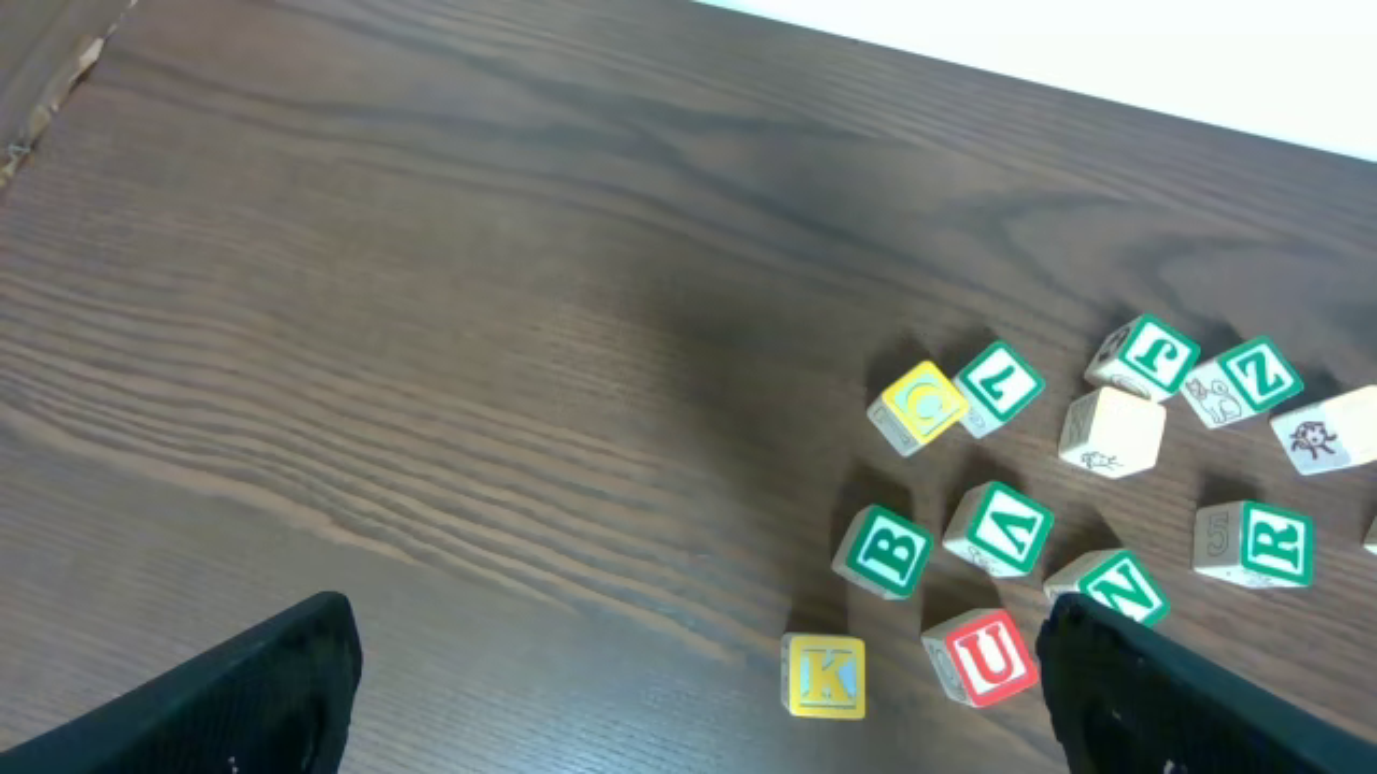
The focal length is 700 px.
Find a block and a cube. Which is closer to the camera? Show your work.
Block: pixel (1115, 422), depth: about 30.8 cm
Cube: pixel (986, 669), depth: about 27.8 cm
Compare the depths: 27.8 < 30.8
Answer: cube
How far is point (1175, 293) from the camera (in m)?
0.364
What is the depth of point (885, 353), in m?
0.353
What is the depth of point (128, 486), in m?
0.328
